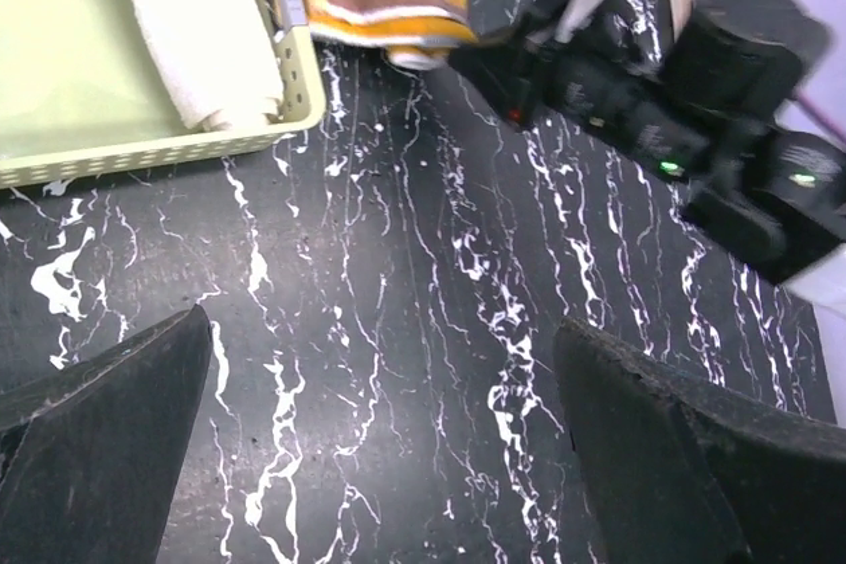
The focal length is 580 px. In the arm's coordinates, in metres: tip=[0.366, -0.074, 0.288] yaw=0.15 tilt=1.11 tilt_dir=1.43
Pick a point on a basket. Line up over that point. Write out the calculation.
Basket: pixel (70, 161)
Going straight down, the gripper lands at: (182, 332)
Gap right in the picture ≈ -0.073 m
Gap up in the picture ≈ 0.085 m
Picture right, in the arm's axes = (cos(yaw), sin(yaw)) = (cos(0.15), sin(0.15)) = (0.989, 0.149)
Picture up, in the arm's axes = (-sin(yaw), cos(yaw)) = (-0.149, 0.989)
Move = gap right · picture right + gap up · picture up = -0.073 · (0.989, 0.149) + 0.085 · (-0.149, 0.989) = (-0.085, 0.073) m
Target = tip + move = (0.366, -0.074) + (-0.085, 0.073) = (0.281, -0.001) m
Distance to move = √((-0.085)² + 0.073²) = 0.112 m
Already lined up (within 0.02 m)? 0.112 ≥ 0.02, so no
